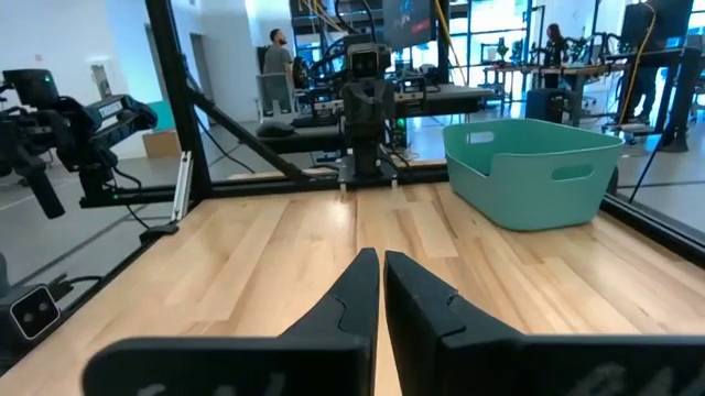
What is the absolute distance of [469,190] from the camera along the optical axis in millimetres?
592

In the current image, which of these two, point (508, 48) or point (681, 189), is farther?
point (508, 48)

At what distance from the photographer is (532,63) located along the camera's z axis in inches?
178.49

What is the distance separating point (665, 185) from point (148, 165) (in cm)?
563.4

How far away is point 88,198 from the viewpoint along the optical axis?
78.0 cm

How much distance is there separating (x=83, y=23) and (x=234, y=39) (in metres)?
1.883

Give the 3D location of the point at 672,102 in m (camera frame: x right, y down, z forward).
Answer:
(3.439, -1.038, 3.775)

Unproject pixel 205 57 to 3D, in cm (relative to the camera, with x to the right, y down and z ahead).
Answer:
(-220.3, -217.2, 542.0)

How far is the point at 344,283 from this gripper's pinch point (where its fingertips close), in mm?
33

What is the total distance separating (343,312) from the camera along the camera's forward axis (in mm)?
66

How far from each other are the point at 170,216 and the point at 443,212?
0.513 metres

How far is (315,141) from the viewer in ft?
3.529

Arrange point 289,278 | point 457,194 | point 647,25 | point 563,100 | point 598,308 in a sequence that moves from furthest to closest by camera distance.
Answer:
1. point 563,100
2. point 647,25
3. point 457,194
4. point 289,278
5. point 598,308

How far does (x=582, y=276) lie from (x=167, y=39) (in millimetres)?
759

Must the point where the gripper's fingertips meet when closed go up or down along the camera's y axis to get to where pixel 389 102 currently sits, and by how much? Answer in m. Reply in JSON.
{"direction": "up", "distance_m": 0.174}

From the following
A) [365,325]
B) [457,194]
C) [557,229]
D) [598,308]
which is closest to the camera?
[365,325]

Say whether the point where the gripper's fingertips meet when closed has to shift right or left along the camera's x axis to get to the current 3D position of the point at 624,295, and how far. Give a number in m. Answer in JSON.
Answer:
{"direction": "right", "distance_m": 0.272}

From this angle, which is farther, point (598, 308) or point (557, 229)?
point (557, 229)

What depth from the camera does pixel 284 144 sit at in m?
1.069

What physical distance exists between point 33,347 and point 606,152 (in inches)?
27.38

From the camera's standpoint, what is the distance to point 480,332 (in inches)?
2.37

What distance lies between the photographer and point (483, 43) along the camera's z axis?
4.630m

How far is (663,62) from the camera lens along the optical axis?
376.0 cm

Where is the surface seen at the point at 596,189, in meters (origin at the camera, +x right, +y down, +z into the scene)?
(0.334, -0.014, 0.480)

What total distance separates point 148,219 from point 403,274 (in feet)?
2.492

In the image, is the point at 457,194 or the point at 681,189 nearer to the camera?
the point at 457,194

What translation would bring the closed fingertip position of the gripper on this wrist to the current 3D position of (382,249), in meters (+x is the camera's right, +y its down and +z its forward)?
(0.035, 0.050, 0.388)
